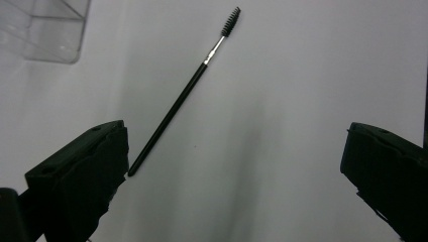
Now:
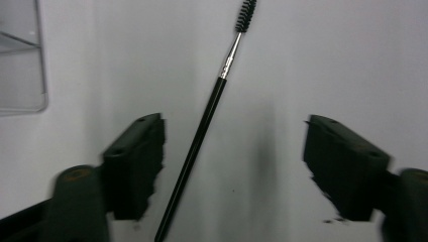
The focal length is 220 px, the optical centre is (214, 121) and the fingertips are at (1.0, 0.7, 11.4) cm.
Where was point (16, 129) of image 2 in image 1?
[50, 73]
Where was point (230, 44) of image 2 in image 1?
[215, 43]
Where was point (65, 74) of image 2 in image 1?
[96, 41]
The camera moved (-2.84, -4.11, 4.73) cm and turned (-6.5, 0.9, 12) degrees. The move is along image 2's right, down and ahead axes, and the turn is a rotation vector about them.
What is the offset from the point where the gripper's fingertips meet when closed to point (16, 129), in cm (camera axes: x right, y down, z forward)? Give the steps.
Same point in image 1: (50, 73)
Lens distortion: small
Corrected for the turn = (50, 73) rotated by (6.5, -0.9, -12) degrees = (31, 83)
Disparity in y = 83 − 129 = -46 px
Pixels from centre = 83 − 121 = -38 px
Depth = (focal length × move down − pixels from centre × move ahead) ÷ disparity = (220 × (-4.11) − (-38) × 4.73) ÷ (-46) = (-904.2 − (-179.74)) ÷ (-46) = -724.46 ÷ (-46) = 15.7 cm
Right of the camera ≈ -14.3 cm
Down from the camera ≈ 0.6 cm
From the fingertips = (right, down, depth) − fingertips = (-14.3, 0.6, 15.7) − (1.0, 0.7, 11.4) = (-15.3, -0.1, 4.3) cm
Would closing now pinch that exact spot? no
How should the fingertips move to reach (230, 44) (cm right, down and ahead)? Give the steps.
Same point in image 1: (215, 43)
Lens distortion: small
Corrected for the turn = (215, 43) rotated by (6.5, -0.9, -12) degrees = (192, 16)
Disparity in x = 192 − 230 = -38 px
Pixels from centre = 192 − 214 = -22 px
Depth = (focal length × move right − pixels from centre × move ahead) ÷ disparity = (220 × (-2.84) − (-22) × 4.73) ÷ (-38) = (-624.8 − (-104.06)) ÷ (-38) = -520.74 ÷ (-38) = 13.7 cm
Right of the camera = (x − centre x) × depth ÷ focal length = (230 − 214) × 13.7 ÷ 220 = 1.0 cm
Down from the camera = (y − centre y) × depth ÷ focal length = (44 − 121) × 13.7 ÷ 220 = -4.8 cm
From the fingertips = (right, down, depth) − fingertips = (1.0, -4.8, 13.7) − (1.0, 0.7, 11.4) = (0.0, -5.5, 2.3) cm
Would closing now pinch that exact spot? no
